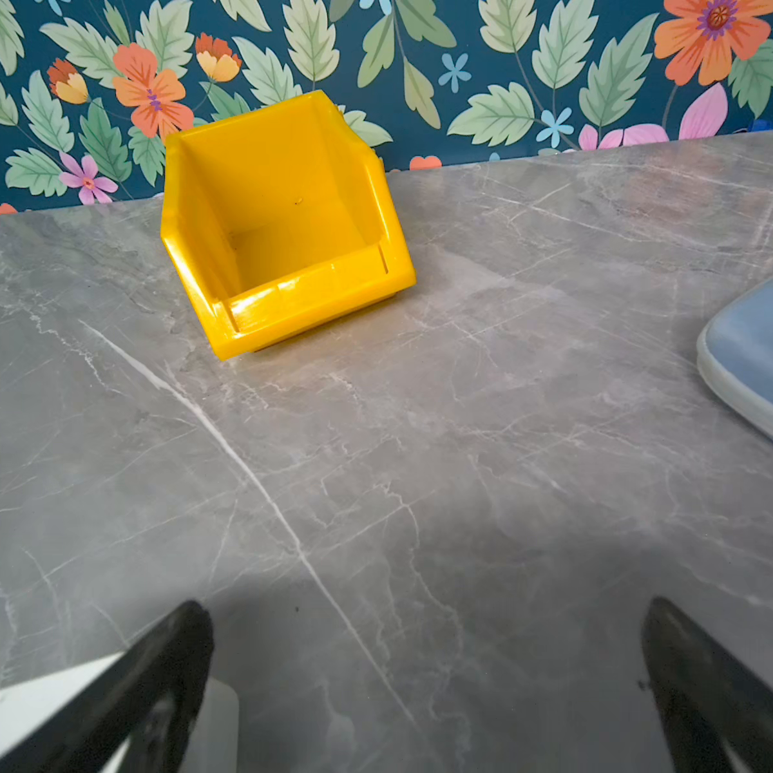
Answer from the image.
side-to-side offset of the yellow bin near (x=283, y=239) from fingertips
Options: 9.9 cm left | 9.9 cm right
9.9 cm left
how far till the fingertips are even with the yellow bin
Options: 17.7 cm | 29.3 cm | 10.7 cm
29.3 cm
